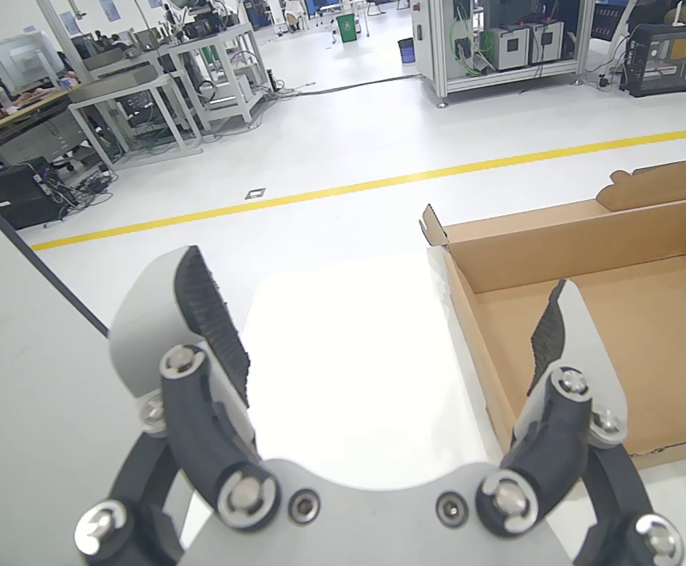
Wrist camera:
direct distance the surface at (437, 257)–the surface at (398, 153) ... 2.09 m.
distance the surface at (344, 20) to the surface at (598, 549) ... 7.36 m.
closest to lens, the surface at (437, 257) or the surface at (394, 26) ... The surface at (437, 257).
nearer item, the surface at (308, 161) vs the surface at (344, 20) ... The surface at (308, 161).
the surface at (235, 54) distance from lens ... 3.76 m.
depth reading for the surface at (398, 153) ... 2.30 m.
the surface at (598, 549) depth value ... 0.06 m.
